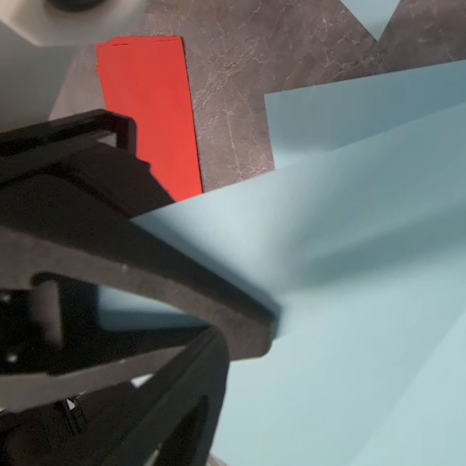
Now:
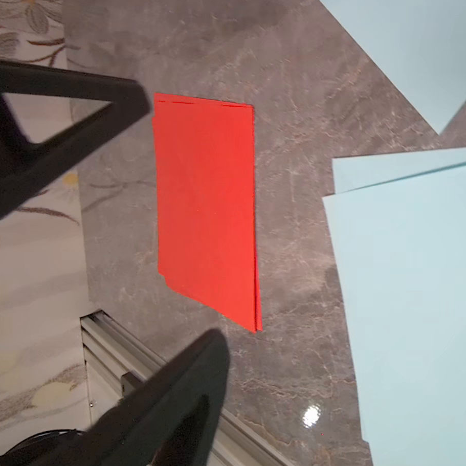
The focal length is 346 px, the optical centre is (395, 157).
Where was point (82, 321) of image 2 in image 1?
hidden
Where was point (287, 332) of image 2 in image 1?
hidden
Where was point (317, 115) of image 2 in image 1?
[245, 38]
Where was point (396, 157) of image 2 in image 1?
[331, 79]
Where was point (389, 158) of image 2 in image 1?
[324, 81]
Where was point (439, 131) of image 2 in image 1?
[378, 35]
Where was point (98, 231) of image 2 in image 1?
hidden
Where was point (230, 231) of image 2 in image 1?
[181, 188]
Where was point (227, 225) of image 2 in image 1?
[176, 181]
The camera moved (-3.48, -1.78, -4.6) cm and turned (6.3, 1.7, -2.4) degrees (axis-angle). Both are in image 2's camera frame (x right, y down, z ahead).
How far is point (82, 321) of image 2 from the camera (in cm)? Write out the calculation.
In image 1: hidden, so can't triangulate
Depth ≈ 63.4 cm
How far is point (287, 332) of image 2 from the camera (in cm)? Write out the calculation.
In image 1: hidden, so can't triangulate
Depth ≈ 28.9 cm
